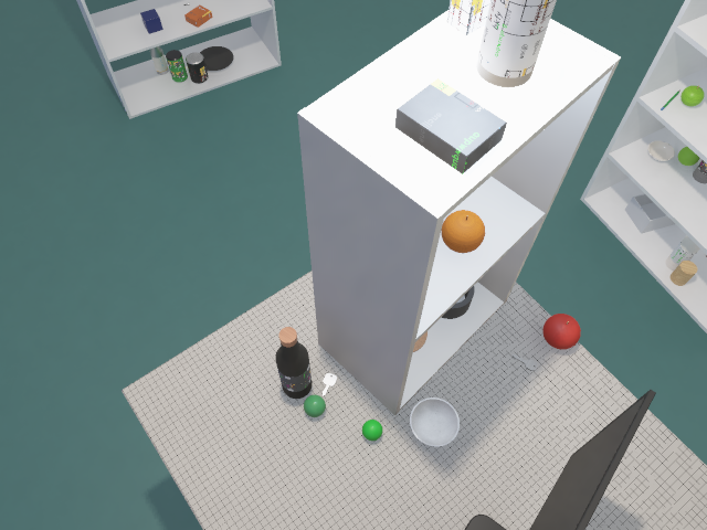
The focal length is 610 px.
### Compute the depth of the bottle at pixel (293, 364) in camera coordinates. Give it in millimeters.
Roughly 1078 mm.

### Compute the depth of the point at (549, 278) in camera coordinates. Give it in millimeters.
Roughly 2135 mm.

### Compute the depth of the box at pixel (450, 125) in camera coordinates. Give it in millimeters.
Roughly 669 mm.

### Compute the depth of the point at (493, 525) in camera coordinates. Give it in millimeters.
Roughly 1079 mm.

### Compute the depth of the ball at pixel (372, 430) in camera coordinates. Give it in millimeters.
Roughly 1137 mm.

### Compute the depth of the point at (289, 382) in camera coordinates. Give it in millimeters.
Roughly 1133 mm.

